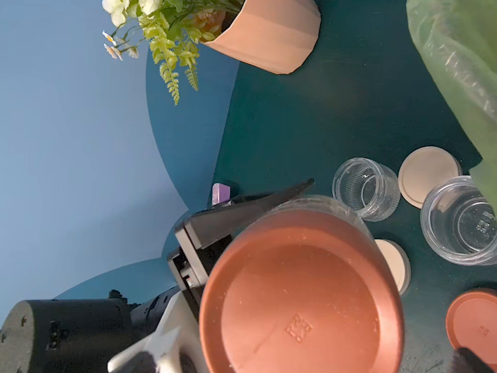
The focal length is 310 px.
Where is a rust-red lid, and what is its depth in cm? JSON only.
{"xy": [301, 313], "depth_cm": 11.5}
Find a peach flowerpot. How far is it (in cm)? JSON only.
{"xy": [270, 37], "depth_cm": 54.8}
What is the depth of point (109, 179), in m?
0.685
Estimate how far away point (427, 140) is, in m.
0.446
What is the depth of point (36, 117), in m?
0.578
